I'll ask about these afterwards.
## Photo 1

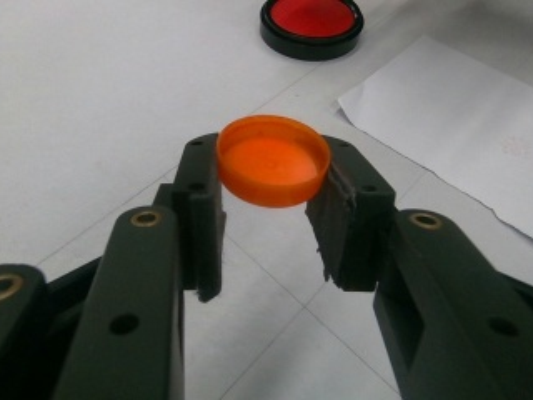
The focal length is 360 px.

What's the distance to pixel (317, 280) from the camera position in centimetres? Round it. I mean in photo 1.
15 cm
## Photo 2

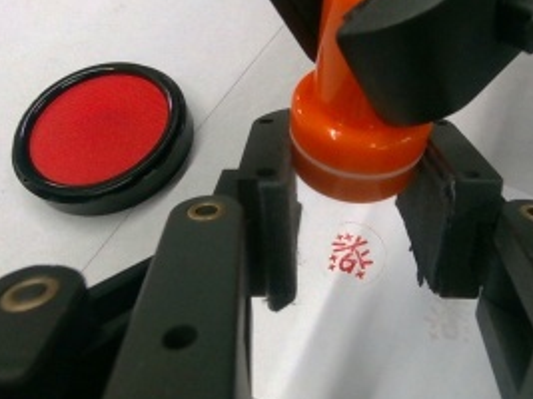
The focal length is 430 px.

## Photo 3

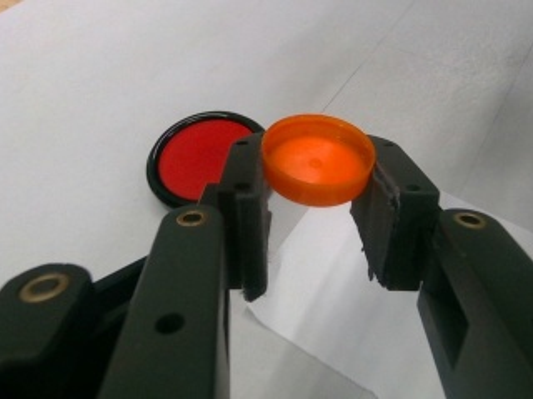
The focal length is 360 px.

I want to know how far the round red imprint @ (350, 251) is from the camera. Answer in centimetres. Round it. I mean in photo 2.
15 cm
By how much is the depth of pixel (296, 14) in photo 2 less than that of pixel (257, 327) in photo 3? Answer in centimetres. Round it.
8 cm
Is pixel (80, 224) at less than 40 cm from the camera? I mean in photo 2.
Yes
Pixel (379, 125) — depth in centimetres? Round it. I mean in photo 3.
22 cm
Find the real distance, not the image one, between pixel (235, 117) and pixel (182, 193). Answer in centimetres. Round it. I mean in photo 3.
6 cm
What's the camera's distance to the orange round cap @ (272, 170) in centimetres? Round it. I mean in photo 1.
10 cm
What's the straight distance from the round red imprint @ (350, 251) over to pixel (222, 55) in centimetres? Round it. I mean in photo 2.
12 cm
